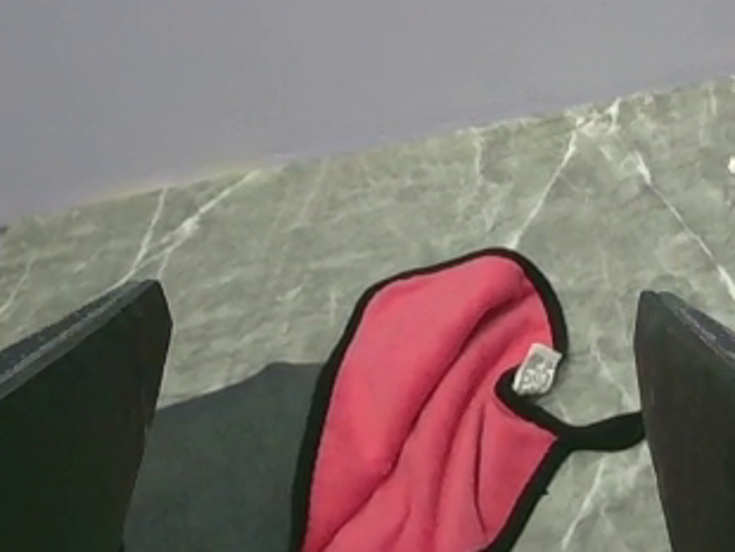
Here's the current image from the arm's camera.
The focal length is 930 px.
**Next, the distance between the spot at pixel [160, 24] and the spot at pixel [117, 463]. (Unit: centimetres)**
50.0

**What distance is there between the spot at pixel [69, 384] and the spot at pixel [539, 39]? (Unit: centimetres)**
55.3

**how much deeper in the frame is the spot at pixel [584, 148] than the spot at pixel [733, 278]
(Unit: centimetres)**
9.1

**What is the direct line distance between the spot at pixel [98, 361] and the spot at pixel [733, 278]? (Unit: centimetres)**
48.1

**What distance is the spot at pixel [98, 361] from the camera at? (Unit: centimetres)**
12.6

**More than 8 centimetres between the camera and the spot at pixel [117, 463]? Reply YES or NO.**
YES

**How far away does the spot at pixel [539, 39] sit from the point where this was shot? (Unit: centimetres)**
61.8

**Estimate depth: the spot at pixel [160, 24]. (Unit: centimetres)**
58.8

